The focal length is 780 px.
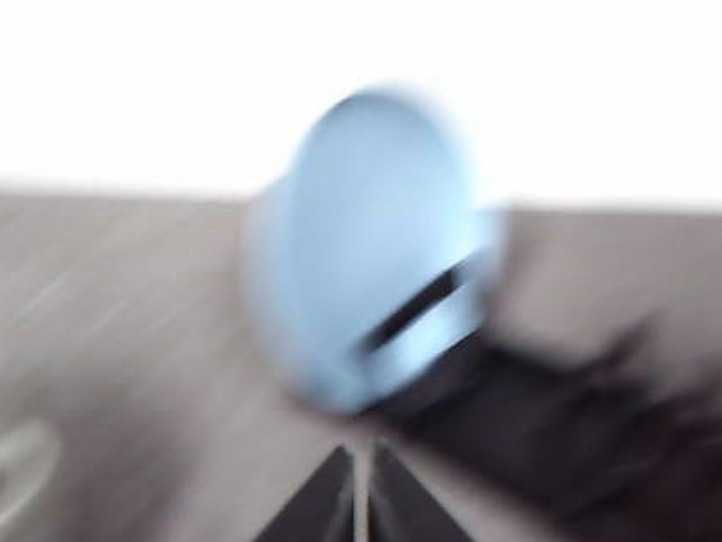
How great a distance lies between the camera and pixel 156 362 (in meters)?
0.60

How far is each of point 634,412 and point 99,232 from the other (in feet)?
1.78

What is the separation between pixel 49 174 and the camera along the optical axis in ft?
2.93

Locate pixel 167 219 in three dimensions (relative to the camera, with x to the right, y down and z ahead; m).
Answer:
(-0.196, -0.052, 0.792)

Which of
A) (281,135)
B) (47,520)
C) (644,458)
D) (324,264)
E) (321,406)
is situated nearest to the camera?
(47,520)

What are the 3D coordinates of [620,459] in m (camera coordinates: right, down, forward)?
(0.147, 0.107, 0.443)

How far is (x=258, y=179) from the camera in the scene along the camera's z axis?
818 mm

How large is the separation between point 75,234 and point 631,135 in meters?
0.54

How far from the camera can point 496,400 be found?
0.52 meters

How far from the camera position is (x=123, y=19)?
764mm

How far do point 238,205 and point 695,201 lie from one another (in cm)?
43.3

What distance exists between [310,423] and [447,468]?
10.4cm

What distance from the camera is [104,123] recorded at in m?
0.84

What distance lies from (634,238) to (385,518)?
0.61 m

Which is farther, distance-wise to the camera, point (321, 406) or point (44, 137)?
point (44, 137)

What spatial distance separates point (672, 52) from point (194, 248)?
0.45m

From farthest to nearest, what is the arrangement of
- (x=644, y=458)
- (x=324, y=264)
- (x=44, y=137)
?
(x=44, y=137) > (x=324, y=264) > (x=644, y=458)

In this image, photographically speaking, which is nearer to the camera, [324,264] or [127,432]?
[324,264]

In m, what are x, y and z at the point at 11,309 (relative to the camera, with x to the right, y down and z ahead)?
(-0.307, 0.034, 0.689)

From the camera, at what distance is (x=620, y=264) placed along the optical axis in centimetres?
63.7

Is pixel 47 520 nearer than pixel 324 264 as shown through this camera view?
Yes

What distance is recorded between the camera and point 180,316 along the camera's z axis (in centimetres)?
65.0

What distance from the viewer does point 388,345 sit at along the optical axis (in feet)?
1.70
